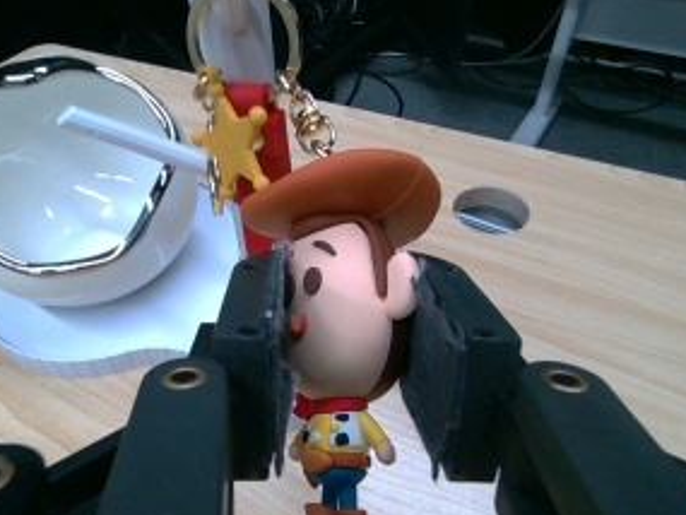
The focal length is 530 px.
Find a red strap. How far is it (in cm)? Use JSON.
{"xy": [246, 92], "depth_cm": 13.9}
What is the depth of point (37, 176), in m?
0.31
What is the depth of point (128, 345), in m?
0.28
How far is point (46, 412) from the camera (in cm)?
27.3
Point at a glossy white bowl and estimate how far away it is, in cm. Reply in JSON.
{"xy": [66, 210], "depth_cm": 32.4}
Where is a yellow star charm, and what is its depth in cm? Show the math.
Position in the image: (232, 140)
Edges: (193, 141), (261, 139)
Apparent size = √((261 − 193)² + (141 − 139)²) = 68 px
Real size ≈ 1.9 cm
Distance = focal length × real size ÷ apparent size = 530 × 1.9 ÷ 68 = 14.8 cm
